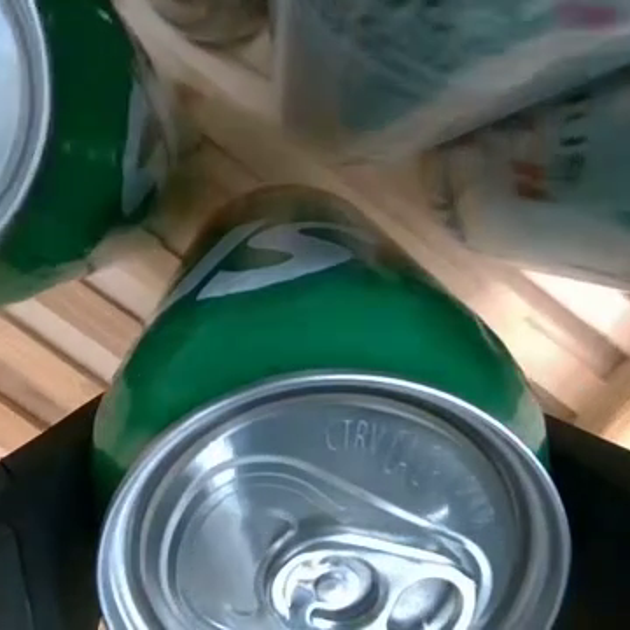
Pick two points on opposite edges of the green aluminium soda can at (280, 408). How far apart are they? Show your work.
Physical size ≈ 5.8 cm
Edge pixels: (98, 410), (535, 406)
Size in the image = √((535 - 98)² + (410 - 406)²) = 437 px
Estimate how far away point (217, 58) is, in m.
0.185
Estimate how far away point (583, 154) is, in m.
0.087
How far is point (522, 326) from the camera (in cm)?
19.9
